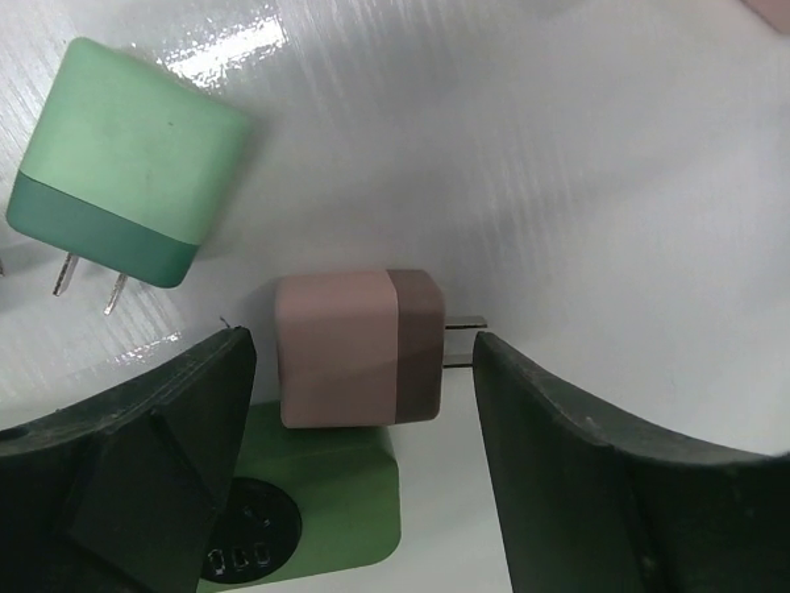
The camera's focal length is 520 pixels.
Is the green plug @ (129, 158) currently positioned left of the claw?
Yep.
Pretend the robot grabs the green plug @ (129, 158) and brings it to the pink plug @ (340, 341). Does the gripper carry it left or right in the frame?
Right.
